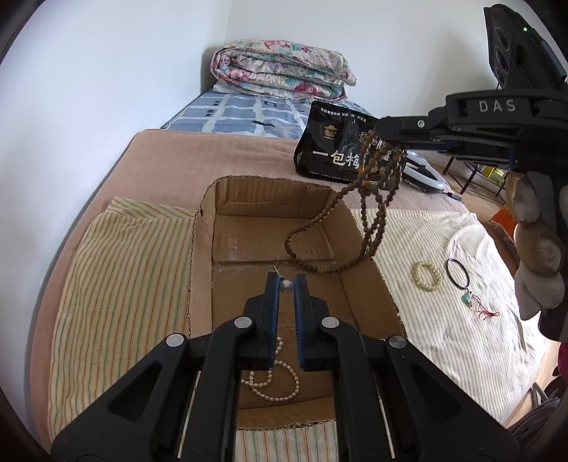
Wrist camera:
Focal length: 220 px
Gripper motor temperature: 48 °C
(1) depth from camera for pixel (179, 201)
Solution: Approximately 30.6cm.
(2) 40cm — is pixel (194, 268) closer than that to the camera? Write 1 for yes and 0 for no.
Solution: 1
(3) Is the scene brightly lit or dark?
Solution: Brightly lit
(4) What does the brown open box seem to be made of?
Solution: It seems to be made of cardboard.
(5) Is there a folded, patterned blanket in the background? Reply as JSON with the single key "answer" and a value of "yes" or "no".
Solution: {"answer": "yes"}
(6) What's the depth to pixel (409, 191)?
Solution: Its depth is about 49.0cm.
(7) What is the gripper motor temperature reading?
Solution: 48 °C
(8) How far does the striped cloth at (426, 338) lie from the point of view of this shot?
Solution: 21.3cm from the camera.
